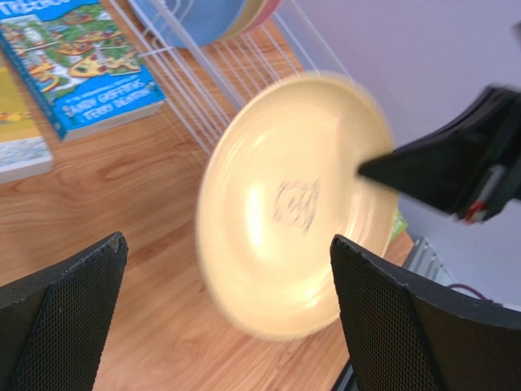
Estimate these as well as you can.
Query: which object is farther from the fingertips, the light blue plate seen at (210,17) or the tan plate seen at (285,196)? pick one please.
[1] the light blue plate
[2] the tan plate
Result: 1
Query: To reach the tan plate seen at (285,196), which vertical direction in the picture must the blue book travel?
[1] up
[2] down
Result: 2
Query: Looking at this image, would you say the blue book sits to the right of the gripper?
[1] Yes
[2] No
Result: 2
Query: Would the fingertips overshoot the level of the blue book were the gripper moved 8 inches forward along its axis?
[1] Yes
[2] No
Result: 2
